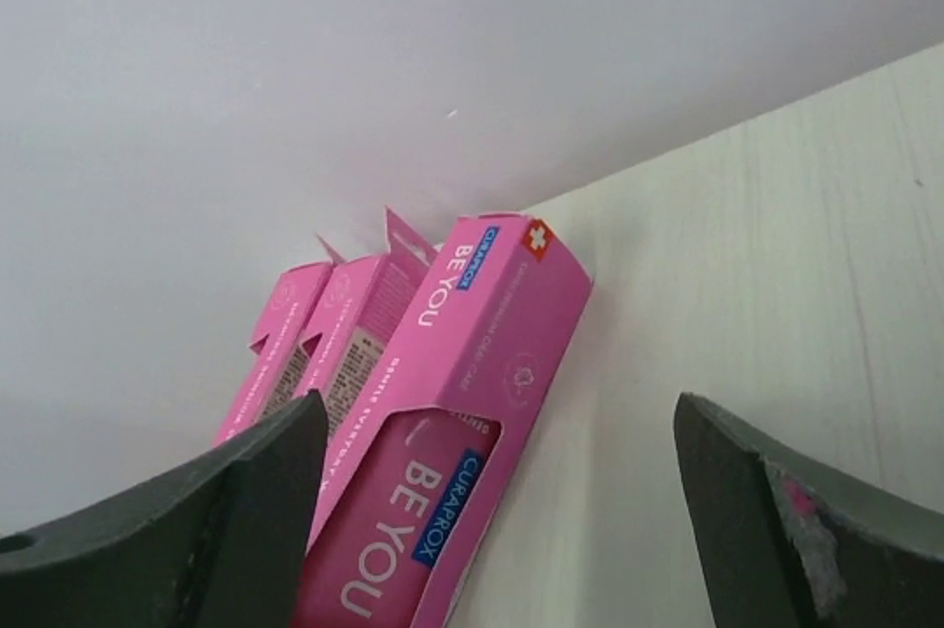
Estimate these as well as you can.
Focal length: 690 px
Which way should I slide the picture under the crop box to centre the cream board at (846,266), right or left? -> Left
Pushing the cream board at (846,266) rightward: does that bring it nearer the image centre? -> No
